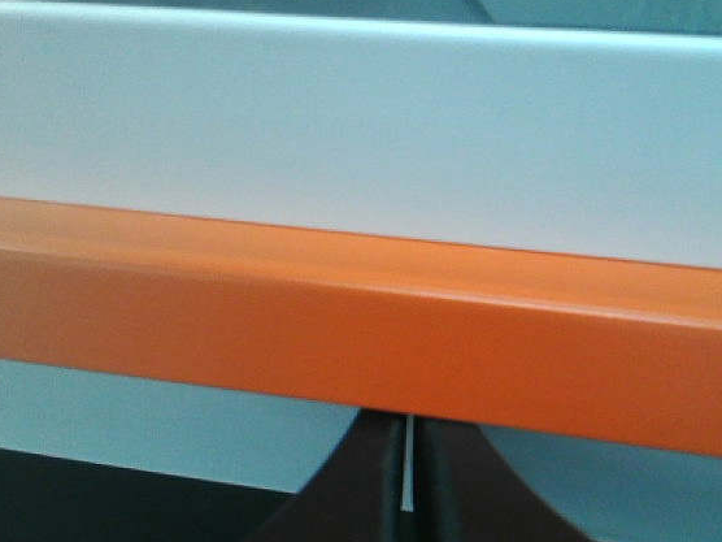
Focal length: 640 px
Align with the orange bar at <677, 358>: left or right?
right
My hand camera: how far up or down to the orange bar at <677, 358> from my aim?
up 1.0in
